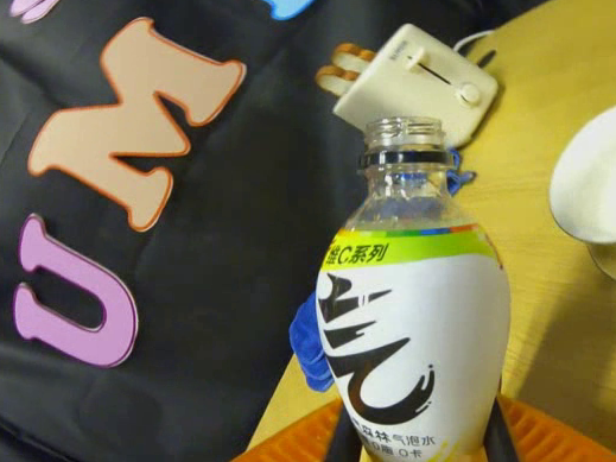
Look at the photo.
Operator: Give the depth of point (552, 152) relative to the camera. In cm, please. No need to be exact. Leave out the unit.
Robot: 26
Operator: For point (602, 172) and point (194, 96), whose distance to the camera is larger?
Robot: point (194, 96)
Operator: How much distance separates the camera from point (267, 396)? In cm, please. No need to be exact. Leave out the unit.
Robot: 69
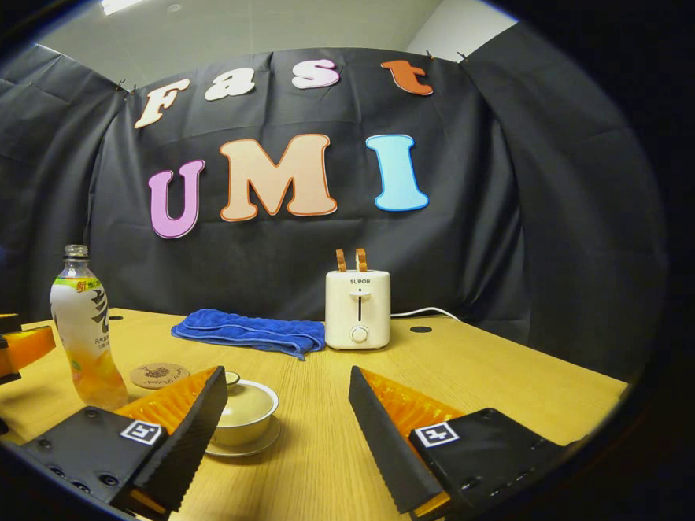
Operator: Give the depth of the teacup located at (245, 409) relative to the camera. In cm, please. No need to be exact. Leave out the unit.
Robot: 16
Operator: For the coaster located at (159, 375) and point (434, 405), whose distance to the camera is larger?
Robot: coaster located at (159, 375)
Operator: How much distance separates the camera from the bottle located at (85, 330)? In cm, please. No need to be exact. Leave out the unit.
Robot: 12
